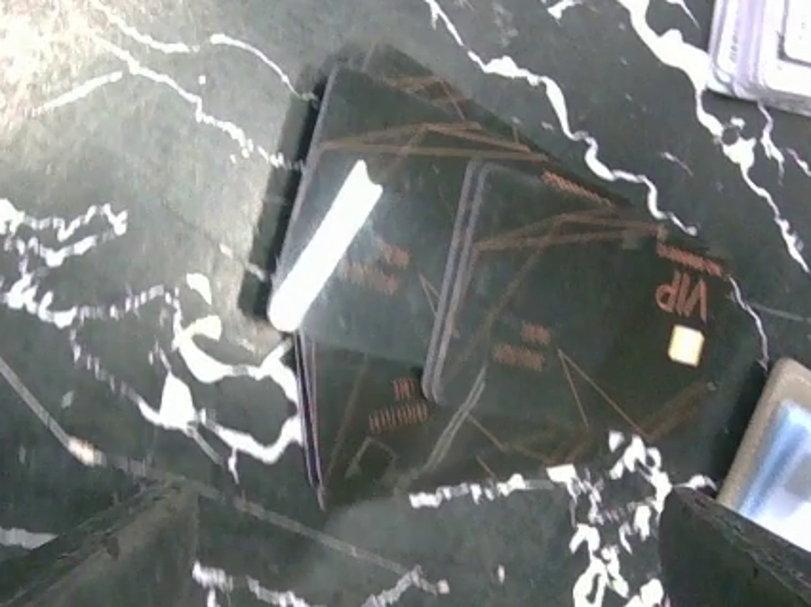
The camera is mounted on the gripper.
The sideways correction needed to align the end effector with the thin credit card at [594, 339] is 0.04 m to the right.
Looking down the gripper's axis, the fingertips are behind the thin credit card at [594, 339] by 0.06 m.
